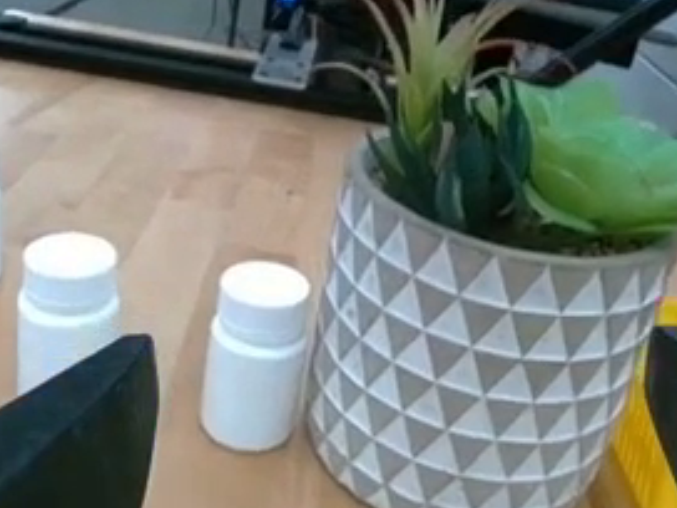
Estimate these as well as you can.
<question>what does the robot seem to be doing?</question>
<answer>probably reaching for something on the table</answer>
<question>Tell me how much more distant the point at (322, 227) is than the bottles at (70, 307).</question>
<answer>About 0.231 m.</answer>
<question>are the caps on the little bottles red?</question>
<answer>no, they're white</answer>
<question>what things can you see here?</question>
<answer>two white bottles, a patterned pot with green succulents, something yellow at the right edge and dark gripper fingers, all around a wooden table.</answer>
<question>how far away is the patterned round pot at (479, 379) from the camera in this shot</question>
<answer>About 0.278 m.</answer>
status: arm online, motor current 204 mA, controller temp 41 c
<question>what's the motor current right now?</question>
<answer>the motor current is 204 mA.</answer>
